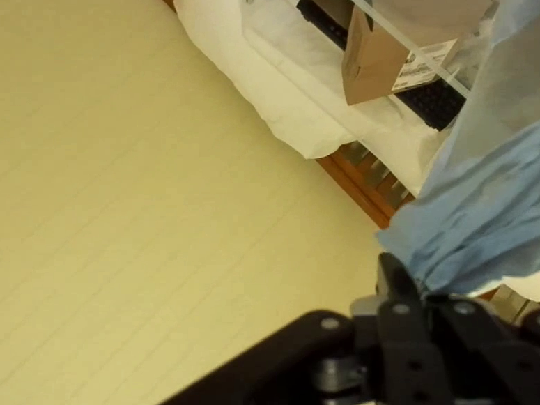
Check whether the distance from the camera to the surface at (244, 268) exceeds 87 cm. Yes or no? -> Yes
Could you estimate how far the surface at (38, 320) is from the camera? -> 139 cm.
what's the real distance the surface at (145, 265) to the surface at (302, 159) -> That's roughly 59 cm.
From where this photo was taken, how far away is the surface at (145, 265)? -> Depth: 149 cm.
